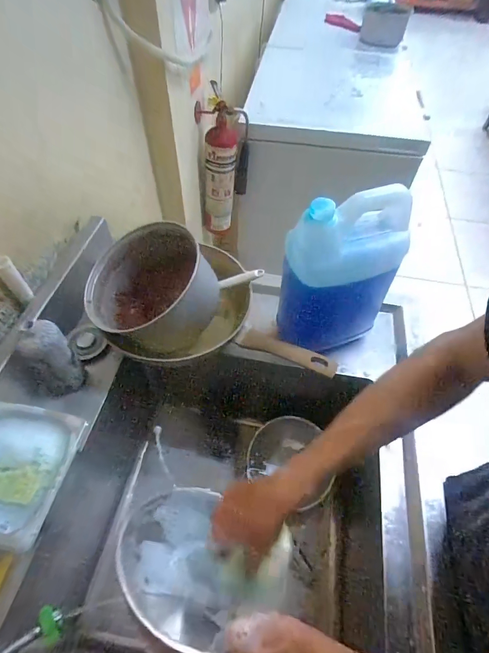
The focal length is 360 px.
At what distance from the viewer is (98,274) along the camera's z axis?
0.713 m

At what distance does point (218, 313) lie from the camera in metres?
0.763

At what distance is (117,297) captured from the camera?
0.738 m

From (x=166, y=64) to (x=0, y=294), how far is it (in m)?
0.732

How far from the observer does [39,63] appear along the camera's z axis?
2.718ft

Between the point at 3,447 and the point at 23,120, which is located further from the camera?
the point at 23,120

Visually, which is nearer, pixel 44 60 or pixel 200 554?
pixel 200 554

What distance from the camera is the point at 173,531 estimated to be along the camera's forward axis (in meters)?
0.480

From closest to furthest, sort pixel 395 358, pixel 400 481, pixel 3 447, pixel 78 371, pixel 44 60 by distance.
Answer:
pixel 3 447 < pixel 400 481 < pixel 78 371 < pixel 395 358 < pixel 44 60

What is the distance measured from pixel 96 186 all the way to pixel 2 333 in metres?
0.643

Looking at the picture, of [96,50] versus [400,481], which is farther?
[96,50]

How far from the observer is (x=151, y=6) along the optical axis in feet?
2.862

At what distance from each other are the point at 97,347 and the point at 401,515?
2.006 feet

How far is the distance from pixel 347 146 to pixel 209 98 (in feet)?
1.676

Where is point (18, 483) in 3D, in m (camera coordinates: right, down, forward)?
(-0.313, 0.217, 0.505)

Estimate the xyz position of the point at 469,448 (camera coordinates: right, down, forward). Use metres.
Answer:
(0.483, 0.261, 0.777)

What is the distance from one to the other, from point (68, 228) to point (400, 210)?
0.660 metres

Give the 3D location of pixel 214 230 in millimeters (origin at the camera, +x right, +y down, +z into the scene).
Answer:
(-128, -410, 1536)

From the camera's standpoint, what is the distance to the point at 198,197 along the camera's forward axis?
53.47 inches

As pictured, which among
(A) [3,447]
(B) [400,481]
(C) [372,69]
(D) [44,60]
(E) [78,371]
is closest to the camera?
(A) [3,447]

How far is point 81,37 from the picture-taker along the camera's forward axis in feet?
2.631

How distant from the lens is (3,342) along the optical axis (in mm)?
637

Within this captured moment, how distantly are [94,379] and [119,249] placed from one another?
0.262 metres
